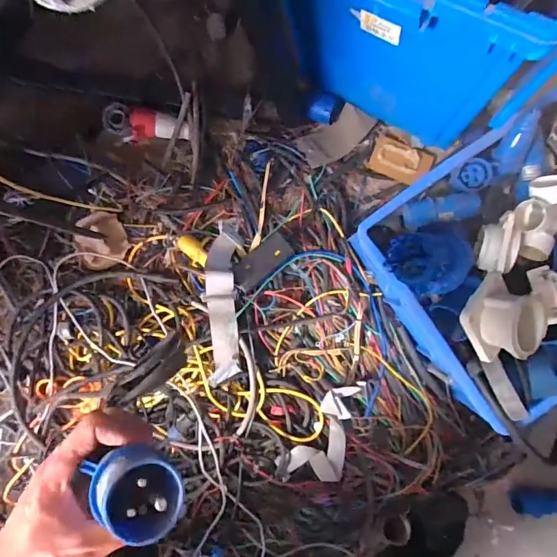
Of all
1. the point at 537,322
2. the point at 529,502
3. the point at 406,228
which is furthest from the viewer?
the point at 529,502

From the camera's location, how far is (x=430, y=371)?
2.718 ft

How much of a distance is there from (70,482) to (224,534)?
0.704 metres

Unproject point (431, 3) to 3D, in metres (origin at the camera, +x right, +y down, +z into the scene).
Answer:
(0.165, -0.297, 0.450)

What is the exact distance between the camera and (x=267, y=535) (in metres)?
0.865

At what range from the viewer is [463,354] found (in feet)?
2.221

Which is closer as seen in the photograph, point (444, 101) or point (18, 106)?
point (444, 101)

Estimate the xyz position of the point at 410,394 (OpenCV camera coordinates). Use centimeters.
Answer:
(27.0, 23.8, 85.2)

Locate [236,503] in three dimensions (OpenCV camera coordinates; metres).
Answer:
(-0.085, 0.456, 0.842)

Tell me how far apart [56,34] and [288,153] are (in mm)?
527

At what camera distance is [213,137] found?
850 mm

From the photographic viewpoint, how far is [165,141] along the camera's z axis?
87.0 centimetres

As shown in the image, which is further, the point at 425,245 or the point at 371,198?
the point at 371,198

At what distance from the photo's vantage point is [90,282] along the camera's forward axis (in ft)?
2.762

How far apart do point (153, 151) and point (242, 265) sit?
32.2 centimetres

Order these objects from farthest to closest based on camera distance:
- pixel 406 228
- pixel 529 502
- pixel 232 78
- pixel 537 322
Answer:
pixel 529 502, pixel 232 78, pixel 406 228, pixel 537 322

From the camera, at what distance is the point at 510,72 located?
0.523 m

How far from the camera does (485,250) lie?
656mm

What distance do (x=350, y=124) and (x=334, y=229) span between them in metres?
0.228

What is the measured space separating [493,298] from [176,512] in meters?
0.523

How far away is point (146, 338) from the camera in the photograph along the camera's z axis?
0.801 m

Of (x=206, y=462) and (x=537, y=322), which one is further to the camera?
(x=206, y=462)

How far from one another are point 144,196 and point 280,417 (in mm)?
521
